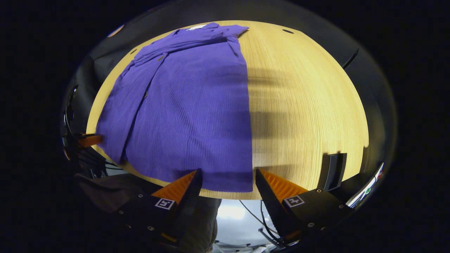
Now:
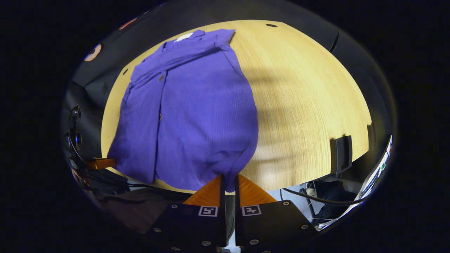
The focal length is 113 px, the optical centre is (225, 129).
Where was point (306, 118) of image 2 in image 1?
[301, 123]
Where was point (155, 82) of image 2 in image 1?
[153, 62]
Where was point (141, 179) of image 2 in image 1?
[113, 158]
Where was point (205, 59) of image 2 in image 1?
[209, 47]
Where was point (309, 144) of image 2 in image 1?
[299, 154]
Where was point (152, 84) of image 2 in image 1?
[150, 63]
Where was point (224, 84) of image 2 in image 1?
[219, 71]
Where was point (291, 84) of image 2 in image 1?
[292, 85]
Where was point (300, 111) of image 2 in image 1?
[296, 114]
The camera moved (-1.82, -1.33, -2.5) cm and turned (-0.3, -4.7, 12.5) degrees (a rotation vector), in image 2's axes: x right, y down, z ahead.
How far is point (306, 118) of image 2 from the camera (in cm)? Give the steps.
Match in image 1: (301, 123)
Lens distortion: too large to triangulate
Estimated depth: about 14.7 cm
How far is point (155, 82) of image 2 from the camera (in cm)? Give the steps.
Match in image 1: (153, 62)
Lens distortion: too large to triangulate
Estimated depth: about 23.3 cm
